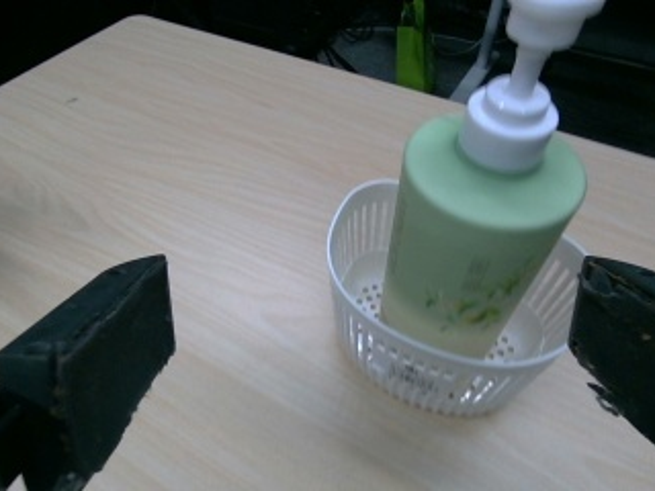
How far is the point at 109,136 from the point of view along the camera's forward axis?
1.674ft

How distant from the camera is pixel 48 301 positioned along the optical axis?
37.0cm

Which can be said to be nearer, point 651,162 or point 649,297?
point 649,297

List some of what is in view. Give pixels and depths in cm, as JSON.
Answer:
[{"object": "bottle", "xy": [469, 236], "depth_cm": 18.0}]

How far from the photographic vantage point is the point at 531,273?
202mm

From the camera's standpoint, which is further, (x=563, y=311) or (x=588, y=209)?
(x=588, y=209)

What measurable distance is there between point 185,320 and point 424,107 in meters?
0.37

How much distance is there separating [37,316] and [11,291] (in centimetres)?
4.0

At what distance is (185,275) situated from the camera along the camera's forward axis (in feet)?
1.26

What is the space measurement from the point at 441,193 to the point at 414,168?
18mm

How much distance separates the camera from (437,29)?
1935 millimetres

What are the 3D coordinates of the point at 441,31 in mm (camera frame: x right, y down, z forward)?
(493, -928, 1917)

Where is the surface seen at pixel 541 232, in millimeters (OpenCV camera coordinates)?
(85, -5, 175)

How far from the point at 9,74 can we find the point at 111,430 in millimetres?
1588

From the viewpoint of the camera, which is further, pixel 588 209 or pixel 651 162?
pixel 651 162

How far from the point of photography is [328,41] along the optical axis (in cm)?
181.2

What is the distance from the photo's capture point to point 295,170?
46.6cm

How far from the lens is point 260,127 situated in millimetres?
515
